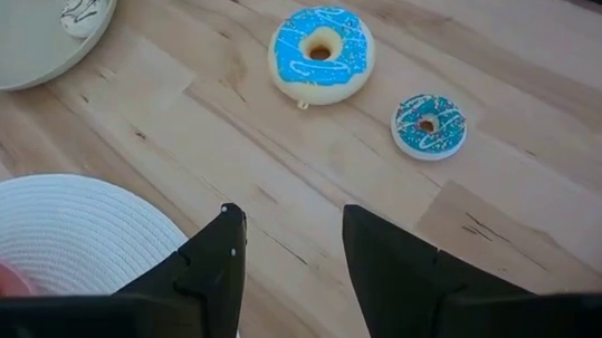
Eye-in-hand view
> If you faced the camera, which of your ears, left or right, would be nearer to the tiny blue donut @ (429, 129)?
left
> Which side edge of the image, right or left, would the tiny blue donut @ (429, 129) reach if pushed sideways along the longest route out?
left
